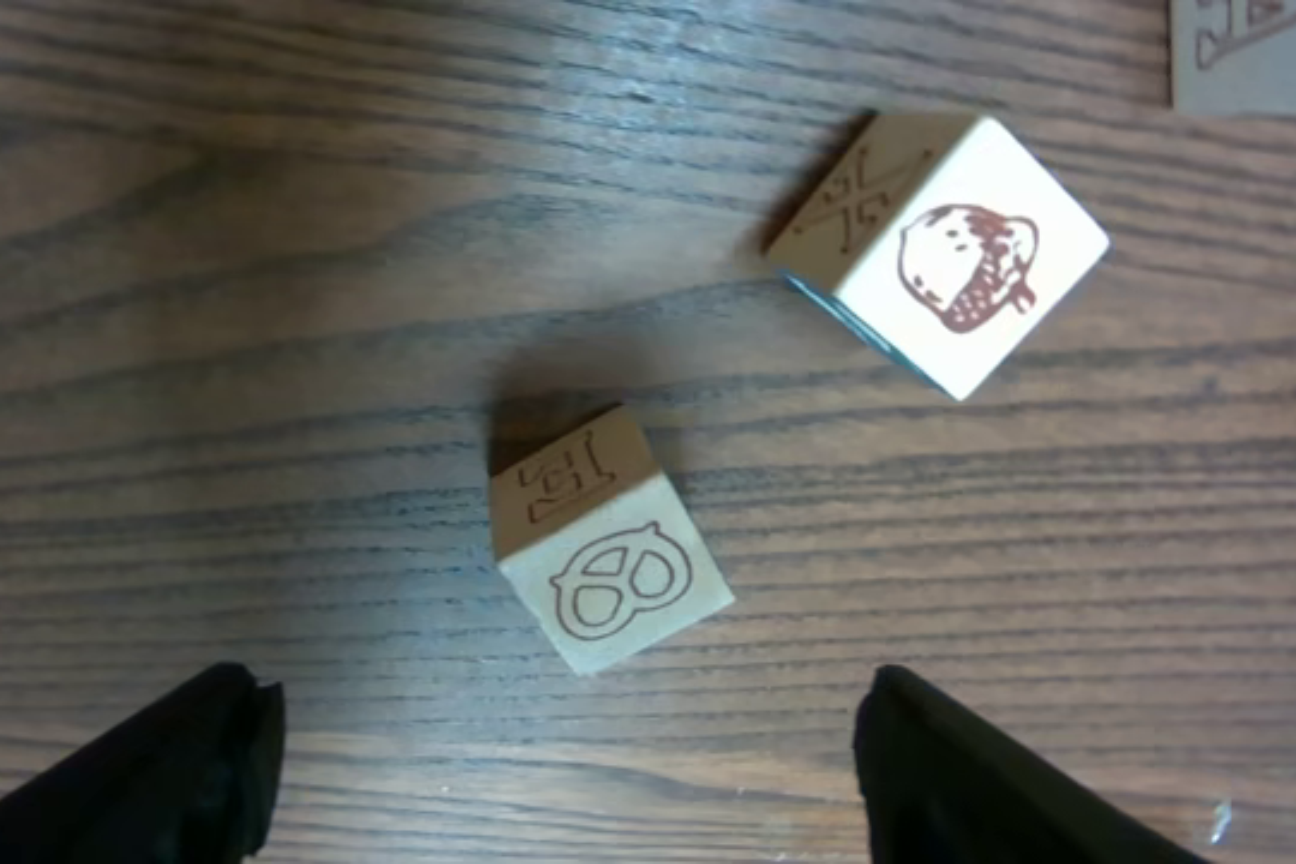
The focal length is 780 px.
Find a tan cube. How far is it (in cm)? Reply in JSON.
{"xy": [937, 243], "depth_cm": 10.9}
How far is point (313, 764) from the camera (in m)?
0.17
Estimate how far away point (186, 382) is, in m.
0.14
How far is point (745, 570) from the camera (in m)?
0.16
